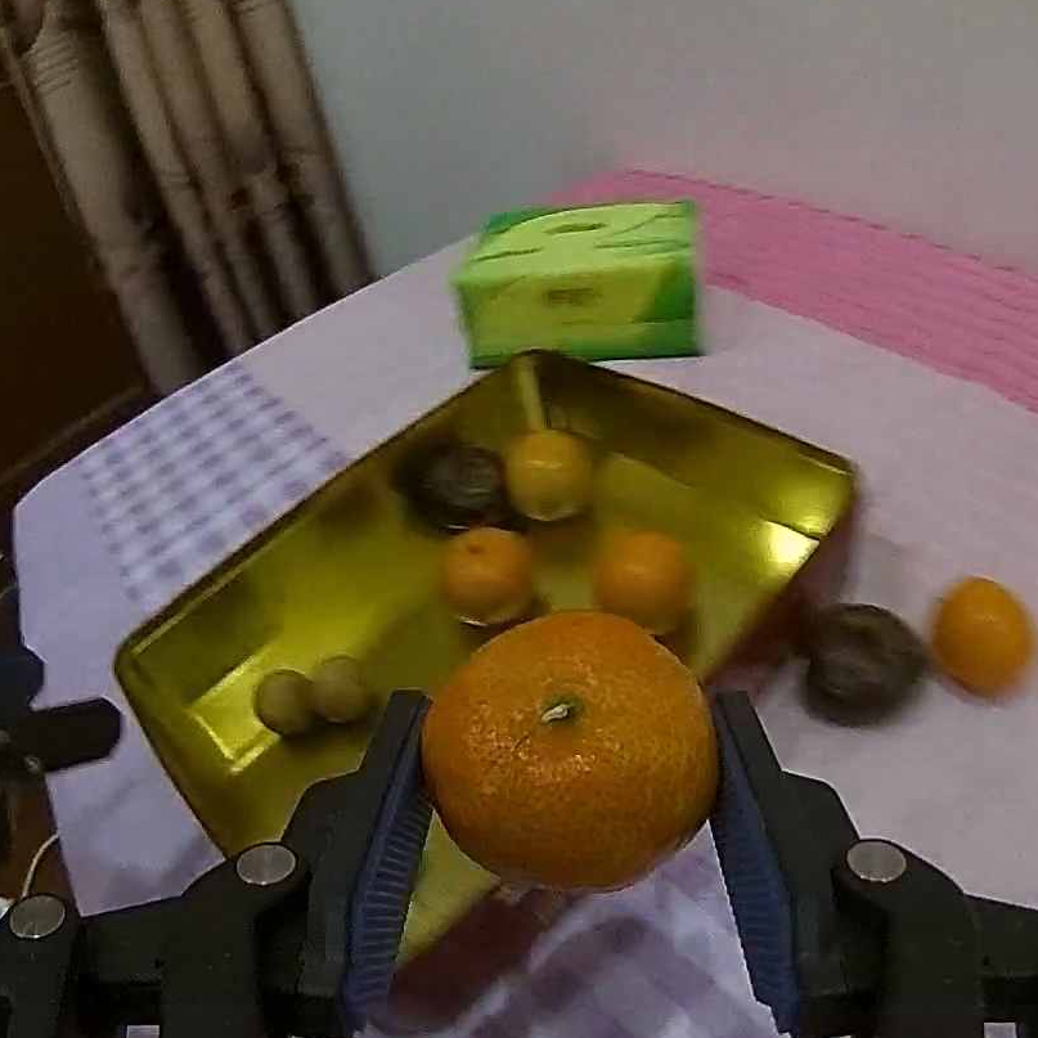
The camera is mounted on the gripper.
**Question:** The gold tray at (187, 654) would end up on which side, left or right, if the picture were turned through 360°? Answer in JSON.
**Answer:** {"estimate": "left"}

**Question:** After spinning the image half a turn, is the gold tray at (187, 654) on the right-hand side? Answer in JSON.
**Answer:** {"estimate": "yes"}

